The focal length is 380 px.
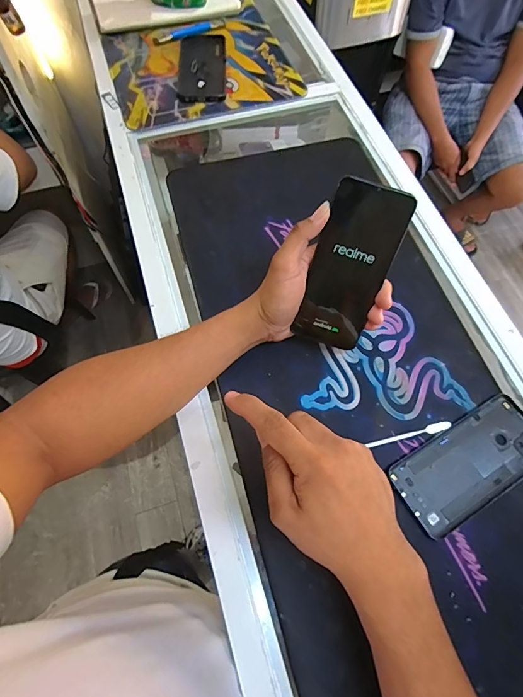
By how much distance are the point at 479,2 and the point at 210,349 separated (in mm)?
1503

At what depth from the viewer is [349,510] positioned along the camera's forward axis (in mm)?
258

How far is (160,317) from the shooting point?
1.455ft

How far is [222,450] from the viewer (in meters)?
0.384

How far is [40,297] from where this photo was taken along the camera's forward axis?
1.057 m

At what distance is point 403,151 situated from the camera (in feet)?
4.315

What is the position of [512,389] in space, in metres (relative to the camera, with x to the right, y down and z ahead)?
(0.289, 0.048, 0.433)

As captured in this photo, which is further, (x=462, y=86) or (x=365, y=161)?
(x=462, y=86)

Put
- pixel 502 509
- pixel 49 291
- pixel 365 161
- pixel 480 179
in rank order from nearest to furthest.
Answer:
pixel 502 509
pixel 365 161
pixel 49 291
pixel 480 179

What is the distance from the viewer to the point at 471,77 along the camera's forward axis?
1.267 m

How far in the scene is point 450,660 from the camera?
24.8 centimetres

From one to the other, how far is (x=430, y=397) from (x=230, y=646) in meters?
0.301

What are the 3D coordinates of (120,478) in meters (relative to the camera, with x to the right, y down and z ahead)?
(-0.510, 0.467, 1.357)

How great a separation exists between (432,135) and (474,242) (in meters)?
0.600

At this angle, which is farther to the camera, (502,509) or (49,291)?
(49,291)

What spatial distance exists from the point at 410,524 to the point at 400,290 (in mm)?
262

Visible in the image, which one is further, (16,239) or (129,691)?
(16,239)

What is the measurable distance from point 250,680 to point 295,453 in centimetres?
20.4

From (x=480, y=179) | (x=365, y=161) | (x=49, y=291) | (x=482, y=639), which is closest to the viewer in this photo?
(x=482, y=639)

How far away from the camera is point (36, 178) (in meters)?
0.952

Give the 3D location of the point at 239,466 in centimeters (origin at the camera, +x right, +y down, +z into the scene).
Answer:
(-2.2, 11.7, 37.3)

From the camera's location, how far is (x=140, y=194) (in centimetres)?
51.3
